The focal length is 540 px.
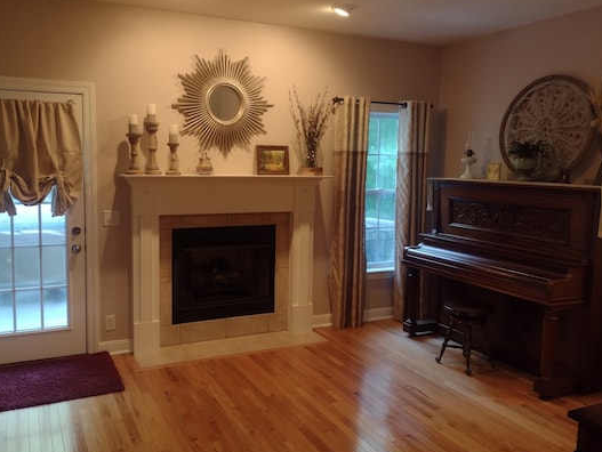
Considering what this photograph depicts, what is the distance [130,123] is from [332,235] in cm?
194

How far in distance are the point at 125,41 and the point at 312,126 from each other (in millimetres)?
1611

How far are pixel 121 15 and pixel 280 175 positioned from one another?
1.67m

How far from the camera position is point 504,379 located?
383 centimetres

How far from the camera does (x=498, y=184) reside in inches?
157

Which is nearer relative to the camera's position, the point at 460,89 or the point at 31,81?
the point at 31,81

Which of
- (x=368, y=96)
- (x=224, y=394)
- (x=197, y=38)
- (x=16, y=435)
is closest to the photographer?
(x=16, y=435)

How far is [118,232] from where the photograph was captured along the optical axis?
3.98 metres

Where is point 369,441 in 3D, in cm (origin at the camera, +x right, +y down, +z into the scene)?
(36, 115, 293)

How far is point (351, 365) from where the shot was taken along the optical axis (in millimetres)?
3988

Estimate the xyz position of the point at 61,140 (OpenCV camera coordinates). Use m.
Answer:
(-1.65, -0.59, 3.65)

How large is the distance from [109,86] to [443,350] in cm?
315

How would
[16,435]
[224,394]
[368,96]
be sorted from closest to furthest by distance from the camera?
1. [16,435]
2. [224,394]
3. [368,96]

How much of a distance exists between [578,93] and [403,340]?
90.4 inches

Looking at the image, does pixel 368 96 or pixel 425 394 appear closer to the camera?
pixel 425 394

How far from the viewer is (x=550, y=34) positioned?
4.09 metres

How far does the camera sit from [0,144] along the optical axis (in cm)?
348

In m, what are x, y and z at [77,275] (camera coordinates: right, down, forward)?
(-1.63, 0.36, 3.88)

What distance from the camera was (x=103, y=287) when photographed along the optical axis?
3976 millimetres

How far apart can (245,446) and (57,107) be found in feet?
8.25

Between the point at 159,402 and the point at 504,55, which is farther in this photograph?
the point at 504,55

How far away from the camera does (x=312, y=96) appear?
4577mm

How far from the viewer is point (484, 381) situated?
12.4 ft
